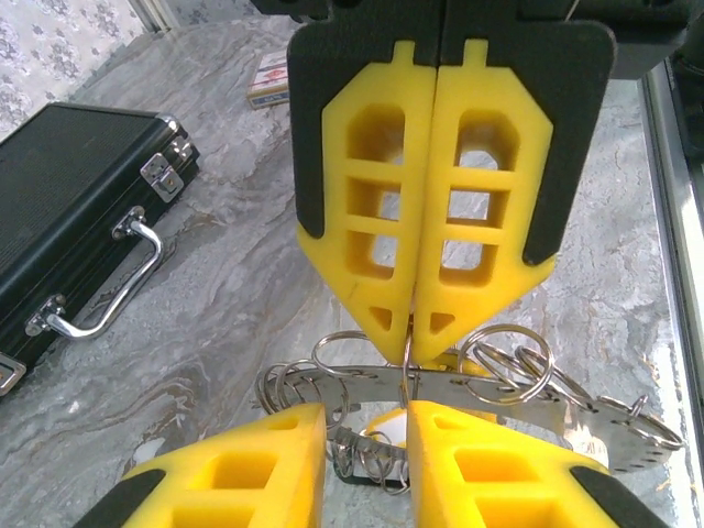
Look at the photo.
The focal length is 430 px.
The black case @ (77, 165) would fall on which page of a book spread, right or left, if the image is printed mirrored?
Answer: right
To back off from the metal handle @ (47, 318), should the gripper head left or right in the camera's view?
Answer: right
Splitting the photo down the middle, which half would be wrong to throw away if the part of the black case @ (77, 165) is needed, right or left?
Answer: left
